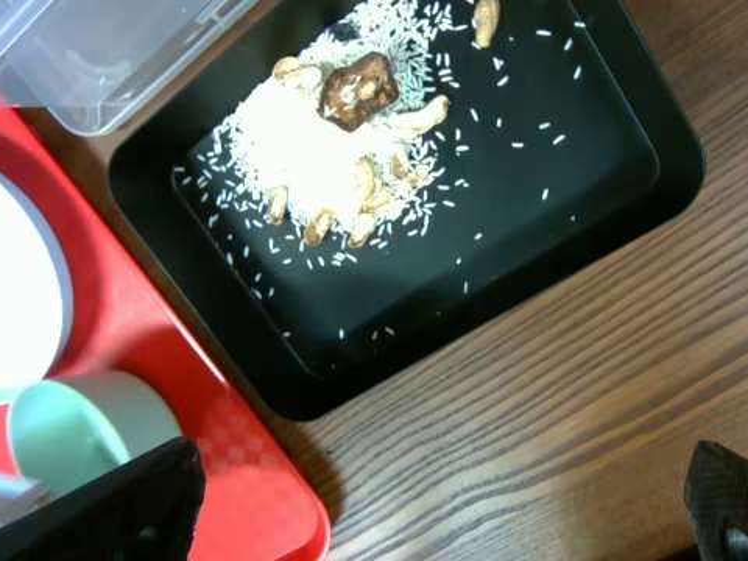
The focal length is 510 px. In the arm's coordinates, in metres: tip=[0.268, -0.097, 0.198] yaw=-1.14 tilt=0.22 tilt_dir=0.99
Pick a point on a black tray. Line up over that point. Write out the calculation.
Black tray: at (620, 173)
Where the gripper would land: (487, 255)
Error right in the picture ≈ 0.070 m
Error up in the picture ≈ 0.047 m
Picture right, in the arm's axes = (cos(yaw), sin(yaw)) = (cos(-1.14), sin(-1.14)) = (0.418, -0.909)
Picture up, in the arm's axes = (-sin(yaw), cos(yaw)) = (0.909, 0.418)
Move = error right × picture right + error up × picture up = 0.070 × (0.418, -0.909) + 0.047 × (0.909, 0.418) = (0.072, -0.044) m
Goal = tip + move = (0.268, -0.097) + (0.072, -0.044) = (0.340, -0.141) m
Length of the move = √(0.072² + (-0.044)²) = 0.084 m
Lined up to begin with (within 0.02 m)? 0.084 ≥ 0.02, so no
